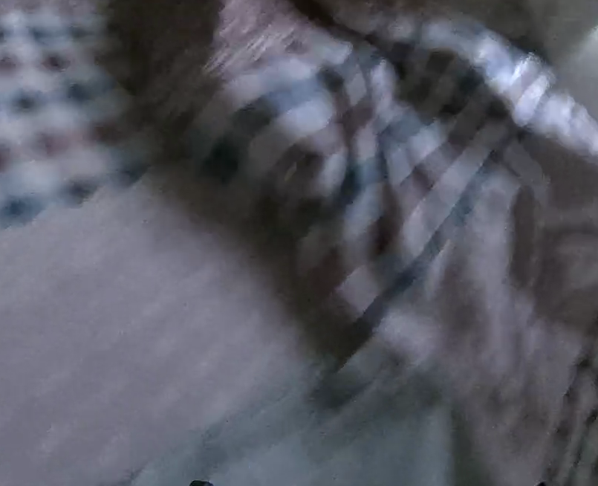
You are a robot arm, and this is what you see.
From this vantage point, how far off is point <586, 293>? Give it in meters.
approx. 0.455 m
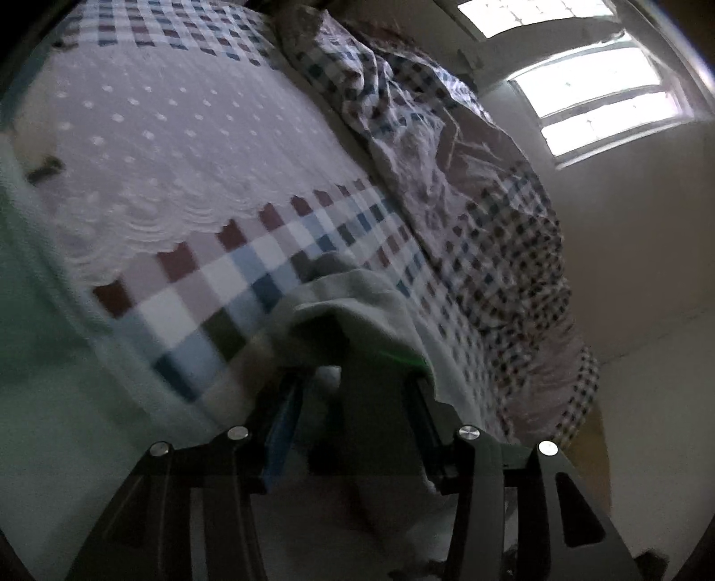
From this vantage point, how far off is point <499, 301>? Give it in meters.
approx. 0.586 m
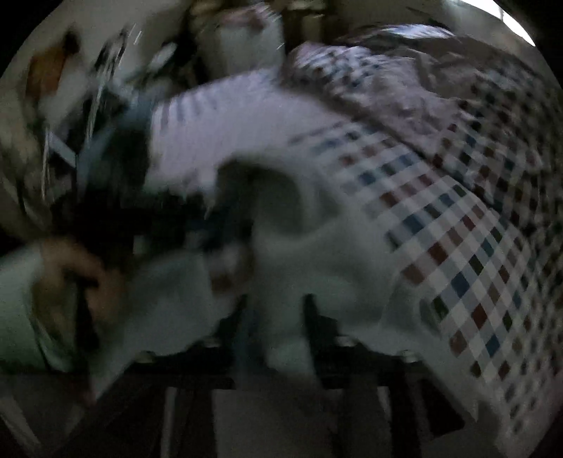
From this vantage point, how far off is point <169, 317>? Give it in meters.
approx. 0.198 m
